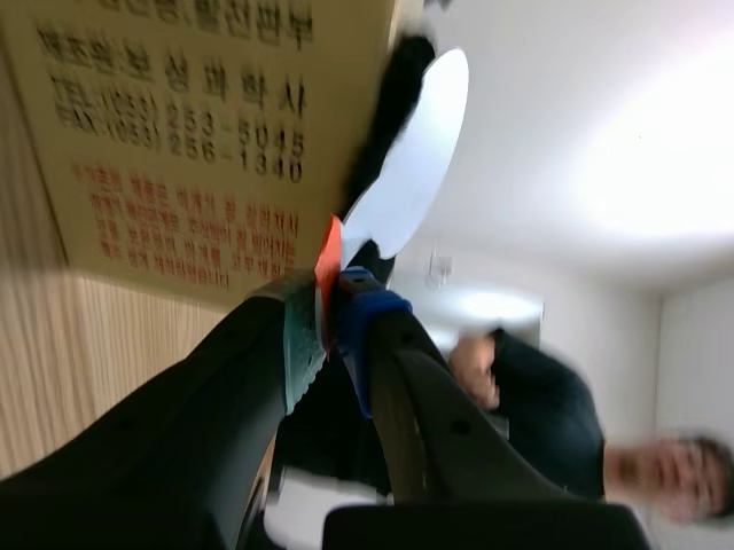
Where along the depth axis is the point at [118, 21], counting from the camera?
10.6 centimeters.

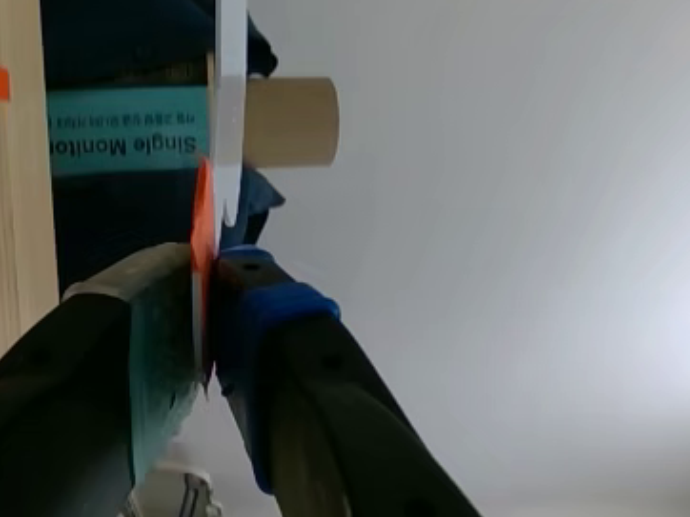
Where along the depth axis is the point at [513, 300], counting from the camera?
155.6 centimeters.

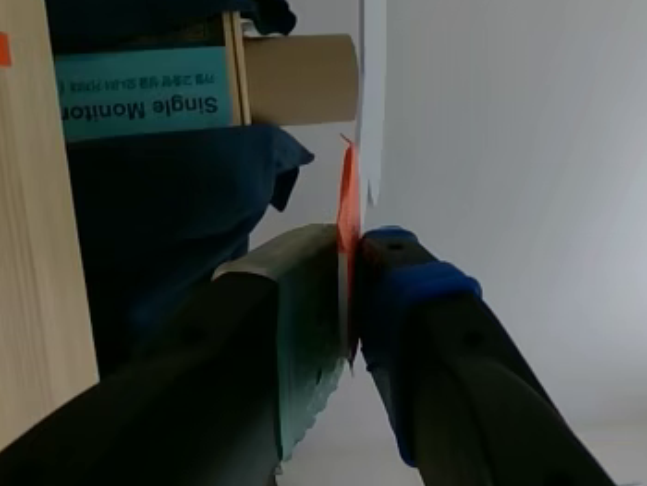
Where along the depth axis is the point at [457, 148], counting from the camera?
129.5 centimeters.

